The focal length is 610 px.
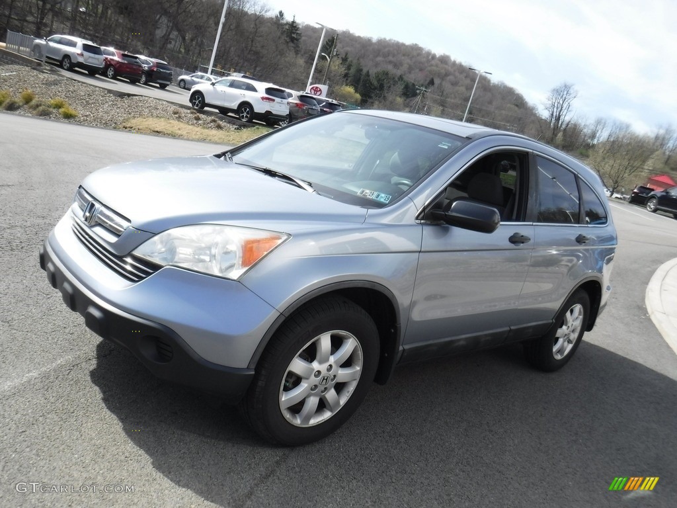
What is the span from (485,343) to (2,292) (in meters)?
3.46

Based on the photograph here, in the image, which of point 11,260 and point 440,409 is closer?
point 440,409

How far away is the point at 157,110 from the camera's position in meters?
24.1

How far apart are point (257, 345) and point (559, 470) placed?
7.13ft

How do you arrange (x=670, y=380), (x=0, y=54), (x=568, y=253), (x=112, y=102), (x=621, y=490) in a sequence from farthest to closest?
(x=0, y=54), (x=112, y=102), (x=670, y=380), (x=568, y=253), (x=621, y=490)

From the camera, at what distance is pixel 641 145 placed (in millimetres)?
59531

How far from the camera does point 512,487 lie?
344 centimetres

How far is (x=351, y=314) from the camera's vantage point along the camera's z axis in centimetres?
317

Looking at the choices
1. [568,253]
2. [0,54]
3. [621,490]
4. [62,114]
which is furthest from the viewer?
[0,54]

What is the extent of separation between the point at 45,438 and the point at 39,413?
0.74 ft

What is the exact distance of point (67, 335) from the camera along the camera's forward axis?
394 centimetres

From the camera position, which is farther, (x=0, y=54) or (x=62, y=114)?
(x=0, y=54)

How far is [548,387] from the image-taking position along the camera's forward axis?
16.9ft

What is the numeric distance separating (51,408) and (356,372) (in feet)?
5.22

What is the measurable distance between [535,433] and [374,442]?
1.31 metres

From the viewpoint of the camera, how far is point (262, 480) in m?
2.95

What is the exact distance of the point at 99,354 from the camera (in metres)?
3.78

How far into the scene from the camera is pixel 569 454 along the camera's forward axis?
13.1 ft

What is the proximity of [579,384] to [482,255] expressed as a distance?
7.25 feet

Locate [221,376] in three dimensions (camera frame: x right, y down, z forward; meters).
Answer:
(-0.54, 0.56, 2.80)

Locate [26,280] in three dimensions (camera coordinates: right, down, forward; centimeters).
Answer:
(-239, 20, 466)

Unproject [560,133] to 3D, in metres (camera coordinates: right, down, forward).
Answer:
(24.18, -13.08, 66.38)

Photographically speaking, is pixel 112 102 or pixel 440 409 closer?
pixel 440 409
